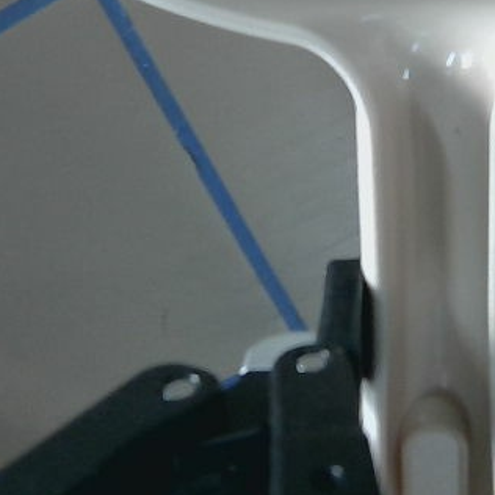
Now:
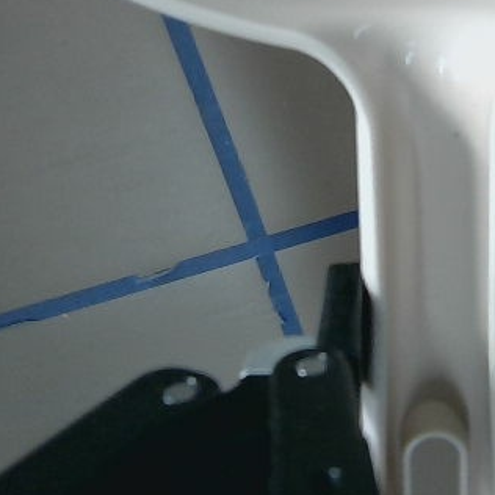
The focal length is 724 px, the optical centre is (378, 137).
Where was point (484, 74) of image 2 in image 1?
moved
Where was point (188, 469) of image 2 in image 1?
on the gripper
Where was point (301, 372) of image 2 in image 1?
on the gripper
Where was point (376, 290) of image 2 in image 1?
moved
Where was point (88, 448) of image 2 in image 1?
on the gripper
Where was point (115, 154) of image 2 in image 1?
out of view
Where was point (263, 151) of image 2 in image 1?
out of view
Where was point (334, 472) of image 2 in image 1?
on the gripper
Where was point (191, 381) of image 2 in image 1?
on the gripper
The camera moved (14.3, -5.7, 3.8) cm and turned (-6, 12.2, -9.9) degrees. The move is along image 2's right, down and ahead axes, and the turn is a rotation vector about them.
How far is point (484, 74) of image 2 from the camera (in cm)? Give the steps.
In image 1: it moved, so can't triangulate
Depth by eye: about 15.6 cm
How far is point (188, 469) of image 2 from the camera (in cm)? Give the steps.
In image 1: it moves with the camera, so can't triangulate
Depth by eye: about 9.9 cm
